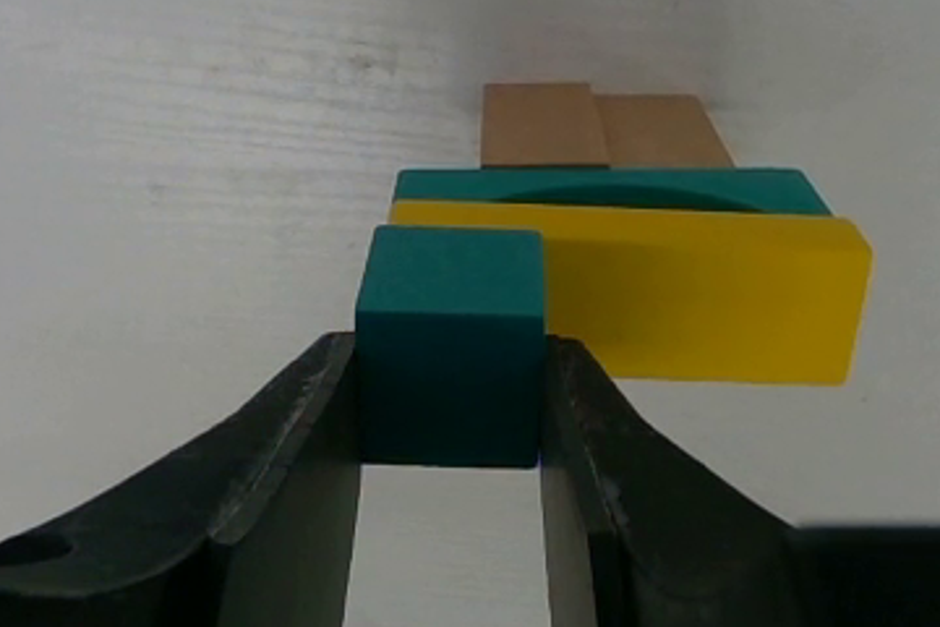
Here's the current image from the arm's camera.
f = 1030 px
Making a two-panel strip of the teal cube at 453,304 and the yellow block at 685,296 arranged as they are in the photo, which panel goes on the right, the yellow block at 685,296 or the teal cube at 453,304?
the yellow block
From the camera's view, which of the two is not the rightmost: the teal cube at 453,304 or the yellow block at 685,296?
the teal cube
